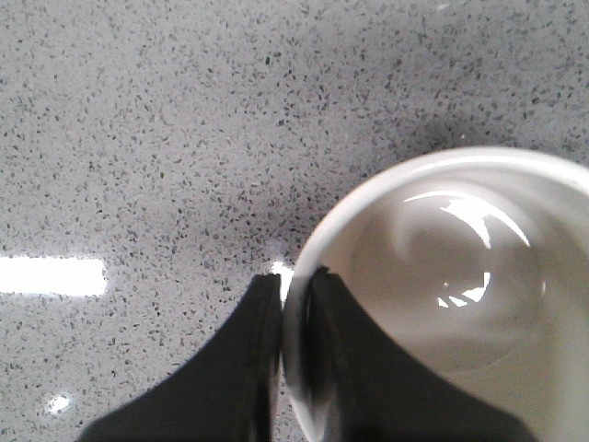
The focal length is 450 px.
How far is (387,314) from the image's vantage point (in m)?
0.187

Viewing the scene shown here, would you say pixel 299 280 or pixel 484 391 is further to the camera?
pixel 484 391

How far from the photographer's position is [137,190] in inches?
8.69

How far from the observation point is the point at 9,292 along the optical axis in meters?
0.239

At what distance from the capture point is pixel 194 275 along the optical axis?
0.215m

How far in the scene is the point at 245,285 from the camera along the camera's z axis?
0.689ft

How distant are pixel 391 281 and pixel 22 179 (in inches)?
7.56

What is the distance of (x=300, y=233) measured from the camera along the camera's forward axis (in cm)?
20.4

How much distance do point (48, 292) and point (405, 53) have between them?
0.685 feet

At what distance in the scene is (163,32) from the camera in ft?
0.708

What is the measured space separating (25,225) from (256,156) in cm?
12.9

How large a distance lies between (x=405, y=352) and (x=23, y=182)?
0.225 metres

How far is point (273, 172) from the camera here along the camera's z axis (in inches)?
8.09

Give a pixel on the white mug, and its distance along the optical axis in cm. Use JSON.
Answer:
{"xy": [460, 305], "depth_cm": 18.0}

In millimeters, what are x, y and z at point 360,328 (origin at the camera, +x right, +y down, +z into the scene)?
(13, 25, 89)

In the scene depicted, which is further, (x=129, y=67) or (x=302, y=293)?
(x=129, y=67)

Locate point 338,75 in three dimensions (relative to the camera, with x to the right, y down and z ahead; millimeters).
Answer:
(19, -55, 198)

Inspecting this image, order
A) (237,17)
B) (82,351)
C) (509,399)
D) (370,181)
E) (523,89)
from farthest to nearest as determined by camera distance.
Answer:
(82,351) > (237,17) > (523,89) > (509,399) > (370,181)
